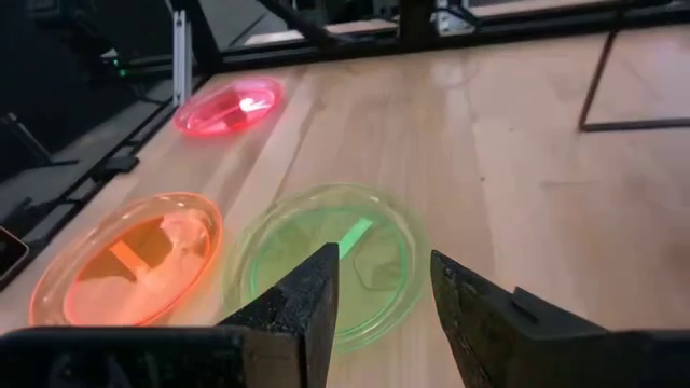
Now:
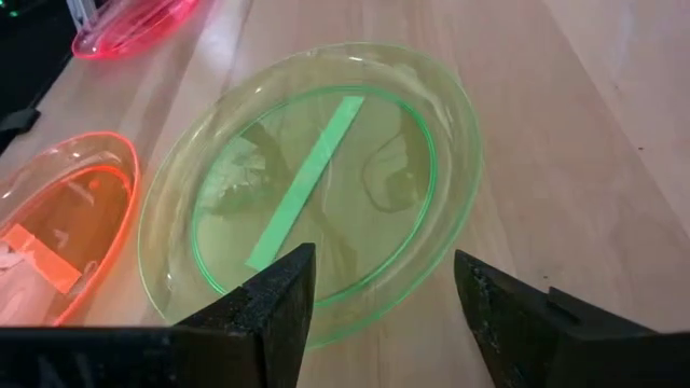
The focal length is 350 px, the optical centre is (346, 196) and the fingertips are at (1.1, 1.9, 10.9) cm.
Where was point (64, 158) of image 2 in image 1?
[171, 204]
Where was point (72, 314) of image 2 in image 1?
[161, 313]
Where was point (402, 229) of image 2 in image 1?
[379, 303]
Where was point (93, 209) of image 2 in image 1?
[180, 245]
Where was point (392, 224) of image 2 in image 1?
[373, 300]
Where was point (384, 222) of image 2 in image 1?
[367, 297]
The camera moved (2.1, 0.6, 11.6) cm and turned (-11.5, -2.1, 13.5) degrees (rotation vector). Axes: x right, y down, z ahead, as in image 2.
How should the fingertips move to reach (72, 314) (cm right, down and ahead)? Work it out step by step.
In image 1: (161, 313)
Lens distortion: small
Without the rotation = (161, 313) rotated by (11.5, 2.1, -13.5) degrees = (209, 273)
Disparity in x = 209 - 72 = 137 px
Pixels from centre = 209 - 346 = -137 px
Depth = (focal length * move right - pixels from centre * move ahead) / disparity = (350 * 2.1 - (-137) * 11.6) / 137 = (735 - (-1589.2)) / 137 = 2324.2 / 137 = 17.0 cm
Right of the camera ~ -13.5 cm
Down from the camera ~ 5.8 cm
From the fingertips = (right, down, depth) - fingertips = (-13.5, 5.8, 17.0) - (1.1, 1.9, 10.9) = (-14.6, 3.9, 6.1) cm
Between the fingers? no
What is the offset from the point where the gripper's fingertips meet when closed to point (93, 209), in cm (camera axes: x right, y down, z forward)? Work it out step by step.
In image 1: (180, 245)
Lens distortion: small
Without the rotation = (180, 245) rotated by (11.5, 2.1, -13.5) degrees = (205, 209)
Disparity in x = 205 - 93 = 112 px
Pixels from centre = 205 - 346 = -141 px
Depth = (focal length * move right - pixels from centre * move ahead) / disparity = (350 * 2.1 - (-141) * 11.6) / 112 = (735 - (-1635.6)) / 112 = 2370.6 / 112 = 21.2 cm
Right of the camera ~ -15.5 cm
Down from the camera ~ 0.8 cm
From the fingertips = (right, down, depth) - fingertips = (-15.5, 0.8, 21.2) - (1.1, 1.9, 10.9) = (-16.6, -1.1, 10.3) cm
Between the fingers? no
